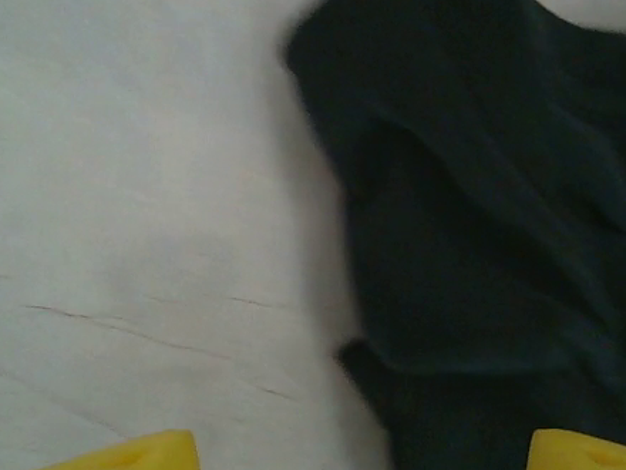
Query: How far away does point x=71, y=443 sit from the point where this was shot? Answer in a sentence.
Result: Looking through the camera, point x=71, y=443 is about 13.6 cm away.
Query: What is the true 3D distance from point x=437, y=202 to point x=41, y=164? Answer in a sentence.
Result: The distance of point x=437, y=202 from point x=41, y=164 is about 9.6 cm.
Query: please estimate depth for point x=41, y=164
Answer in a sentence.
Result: Looking through the camera, point x=41, y=164 is about 13.9 cm away.
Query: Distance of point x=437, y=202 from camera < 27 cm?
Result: Yes.
